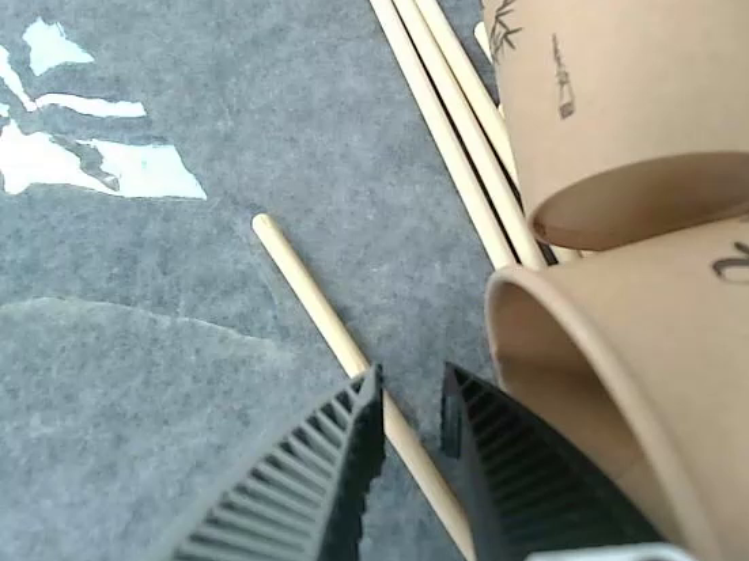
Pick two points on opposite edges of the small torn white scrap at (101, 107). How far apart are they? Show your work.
Actual size ≈ 3.3 cm
Endpoints: (36, 99), (146, 113)
Apparent size = √((146 - 36)² + (113 - 99)²) = 111 px
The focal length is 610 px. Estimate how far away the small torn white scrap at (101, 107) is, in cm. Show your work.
Depth = focal length × actual size / apparent size = 610 × 3.3 / 111 = 18.1 cm
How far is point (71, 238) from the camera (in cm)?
16.3
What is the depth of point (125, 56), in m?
0.177
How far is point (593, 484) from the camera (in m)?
0.082
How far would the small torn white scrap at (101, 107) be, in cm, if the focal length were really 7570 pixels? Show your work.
Depth = focal length × actual size / apparent size = 7570 × 3.3 / 111 = 225.1 cm
